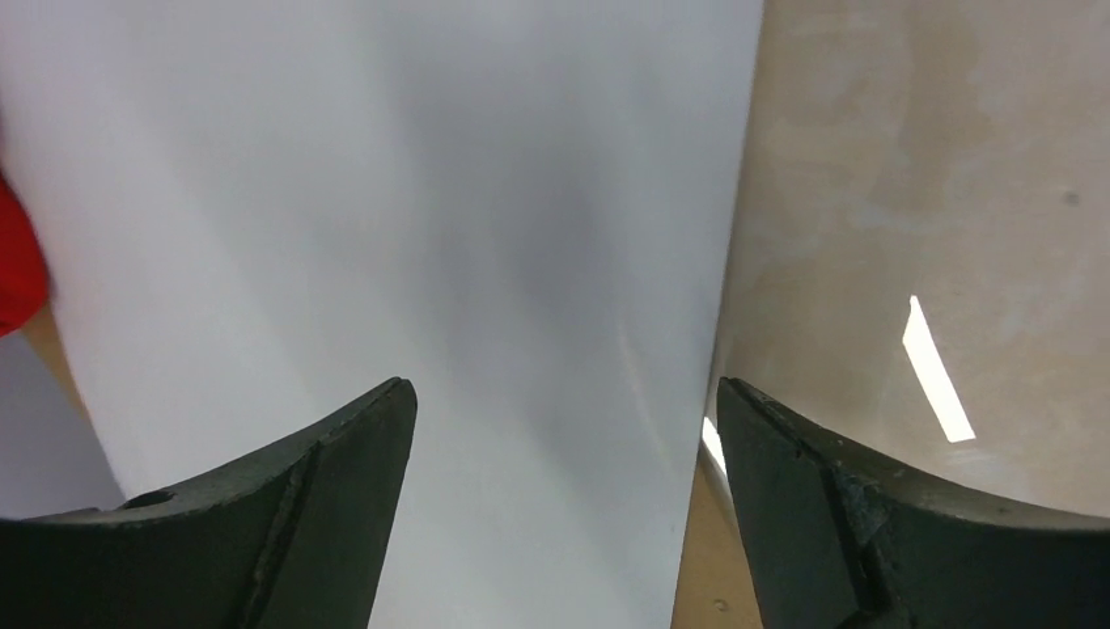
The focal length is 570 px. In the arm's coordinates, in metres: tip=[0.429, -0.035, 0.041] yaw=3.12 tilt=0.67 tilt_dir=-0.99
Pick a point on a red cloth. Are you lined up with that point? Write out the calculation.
Red cloth: pixel (25, 285)
Spot straight below the gripper: (589, 363)
Offset right in the picture: about -0.257 m
Offset up in the picture: about -0.002 m
Picture right, in the arm's axes = (cos(yaw), sin(yaw)) = (cos(3.12), sin(3.12)) = (-1.000, 0.022)
Picture up, in the arm's axes = (-sin(yaw), cos(yaw)) = (-0.022, -1.000)
Move = offset right * picture right + offset up * picture up = -0.257 * (-1.000, 0.022) + (-0.002) * (-0.022, -1.000) = (0.257, -0.004) m
Goal = tip + move = (0.429, -0.035) + (0.257, -0.004) = (0.686, -0.039) m
Length of the move = sqrt(0.257^2 + (-0.004)^2) = 0.257 m
Lined up (within 0.02 m)? 0.257 >= 0.02, so no
